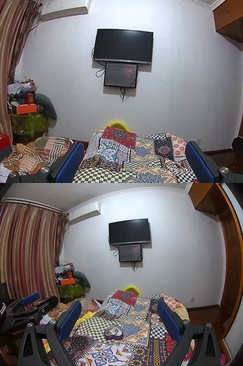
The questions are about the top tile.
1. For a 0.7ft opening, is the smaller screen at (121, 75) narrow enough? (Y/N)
N
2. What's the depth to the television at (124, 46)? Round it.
about 5ft
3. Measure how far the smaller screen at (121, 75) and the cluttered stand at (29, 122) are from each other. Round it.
about 4ft
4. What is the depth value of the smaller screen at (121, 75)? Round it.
about 5ft
